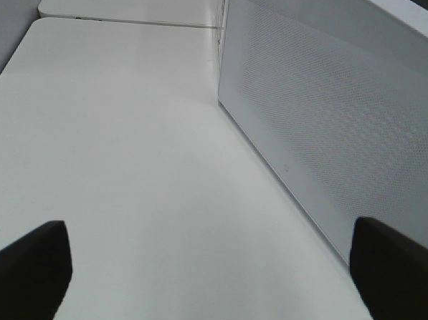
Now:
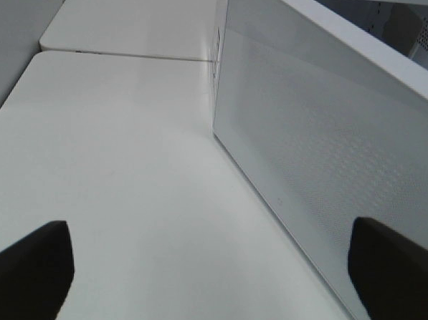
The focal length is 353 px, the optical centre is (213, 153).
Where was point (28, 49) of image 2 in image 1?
[26, 15]
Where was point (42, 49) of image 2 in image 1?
[41, 15]
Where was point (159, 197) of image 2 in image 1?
[163, 165]
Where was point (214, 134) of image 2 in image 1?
[219, 101]
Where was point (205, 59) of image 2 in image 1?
[209, 26]
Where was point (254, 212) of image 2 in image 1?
[259, 179]
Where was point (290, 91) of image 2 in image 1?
[299, 52]
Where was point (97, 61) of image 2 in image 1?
[97, 28]
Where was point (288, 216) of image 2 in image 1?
[294, 183]
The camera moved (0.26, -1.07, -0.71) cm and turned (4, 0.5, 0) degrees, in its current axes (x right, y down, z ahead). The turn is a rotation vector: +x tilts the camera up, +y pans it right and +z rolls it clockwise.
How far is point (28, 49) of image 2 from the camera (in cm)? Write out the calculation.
Match in image 1: (26, 15)
Lens distortion: small
Without the rotation = (26, 15) rotated by (-4, -0.5, 0) degrees = (27, 42)
Parallax in y = 42 − 49 = -7 px, too small to triangulate
Depth by eye ≈ 66.6 cm
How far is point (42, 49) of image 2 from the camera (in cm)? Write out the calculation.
Match in image 1: (41, 15)
Lens distortion: small
Without the rotation = (41, 15) rotated by (-4, -0.5, 0) degrees = (41, 42)
Parallax in y = 42 − 49 = -7 px, too small to triangulate
Depth by eye ≈ 70.9 cm
